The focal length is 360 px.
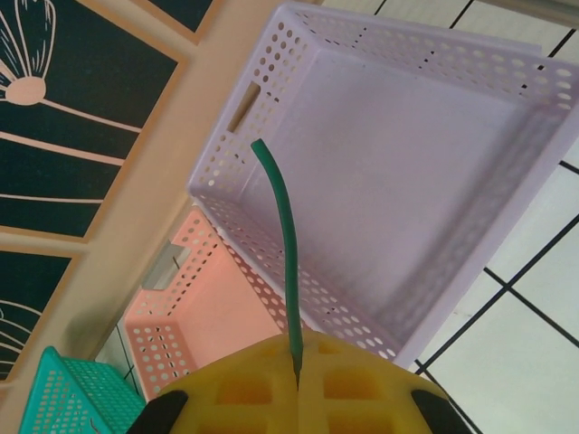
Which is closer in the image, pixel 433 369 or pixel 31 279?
pixel 433 369

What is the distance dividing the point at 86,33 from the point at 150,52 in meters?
0.072

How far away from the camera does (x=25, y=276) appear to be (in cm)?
54.4

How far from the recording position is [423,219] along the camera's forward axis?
33.4 centimetres

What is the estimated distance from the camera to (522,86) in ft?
0.869

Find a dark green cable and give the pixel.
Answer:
(289, 244)

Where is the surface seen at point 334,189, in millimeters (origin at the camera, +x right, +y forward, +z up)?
(51, 404, 35)

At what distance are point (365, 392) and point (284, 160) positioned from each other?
0.406 metres

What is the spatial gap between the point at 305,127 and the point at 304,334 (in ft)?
1.284

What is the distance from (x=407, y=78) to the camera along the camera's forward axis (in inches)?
14.70

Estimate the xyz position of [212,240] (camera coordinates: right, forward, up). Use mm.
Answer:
(-103, 476, -26)

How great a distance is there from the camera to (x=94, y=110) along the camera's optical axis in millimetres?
450

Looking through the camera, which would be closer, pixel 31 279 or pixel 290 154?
pixel 290 154

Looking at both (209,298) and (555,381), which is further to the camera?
(209,298)

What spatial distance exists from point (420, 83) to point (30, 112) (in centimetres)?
44.1

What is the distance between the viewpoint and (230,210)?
1.509ft

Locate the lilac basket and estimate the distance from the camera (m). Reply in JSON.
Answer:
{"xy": [407, 46], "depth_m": 0.321}

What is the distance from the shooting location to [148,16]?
419mm

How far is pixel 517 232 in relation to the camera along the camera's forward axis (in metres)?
0.287
